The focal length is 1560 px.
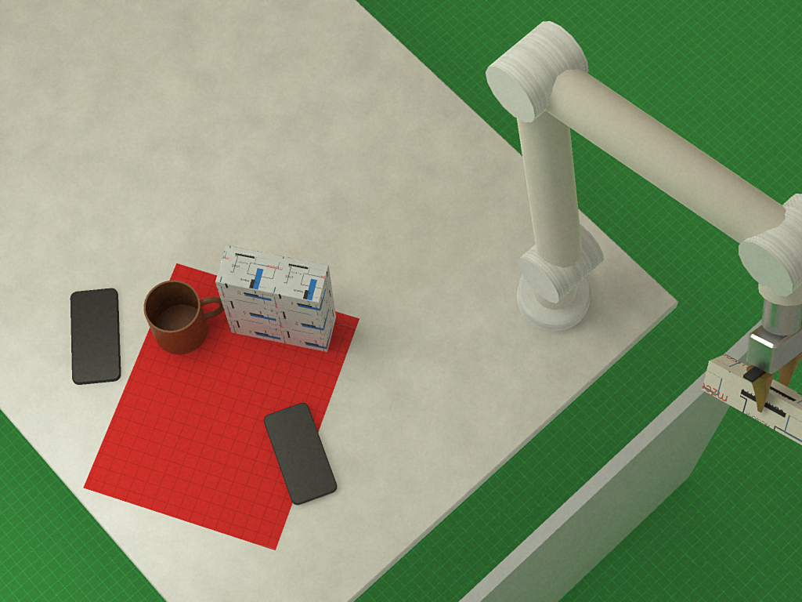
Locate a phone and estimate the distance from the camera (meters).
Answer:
(95, 336), 2.488 meters

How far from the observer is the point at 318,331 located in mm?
2402

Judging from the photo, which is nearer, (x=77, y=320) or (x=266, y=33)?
(x=77, y=320)

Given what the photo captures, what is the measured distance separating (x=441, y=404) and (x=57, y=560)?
3.250 ft

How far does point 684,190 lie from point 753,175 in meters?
1.434

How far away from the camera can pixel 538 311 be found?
2.464 meters

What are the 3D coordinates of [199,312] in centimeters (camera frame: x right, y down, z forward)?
(-31.1, 1.8, 240.5)

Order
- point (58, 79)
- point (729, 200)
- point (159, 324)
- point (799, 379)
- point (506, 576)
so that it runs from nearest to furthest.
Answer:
point (729, 200)
point (506, 576)
point (159, 324)
point (58, 79)
point (799, 379)

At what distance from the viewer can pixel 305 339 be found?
244.5 centimetres

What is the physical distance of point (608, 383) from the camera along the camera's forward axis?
3.145m

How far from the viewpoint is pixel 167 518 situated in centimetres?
238.3

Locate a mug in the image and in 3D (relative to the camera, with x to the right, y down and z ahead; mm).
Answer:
[178,316], at (-356, 24, 2502)

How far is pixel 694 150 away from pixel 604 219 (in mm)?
1335

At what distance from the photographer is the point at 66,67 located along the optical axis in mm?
2684

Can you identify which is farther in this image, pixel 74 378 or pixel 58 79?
pixel 58 79

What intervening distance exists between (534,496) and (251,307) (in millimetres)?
925

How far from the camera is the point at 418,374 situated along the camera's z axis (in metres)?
2.465

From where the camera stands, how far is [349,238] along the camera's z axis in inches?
100.58

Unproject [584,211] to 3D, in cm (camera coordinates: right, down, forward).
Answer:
(38.7, -18.9, 328.9)
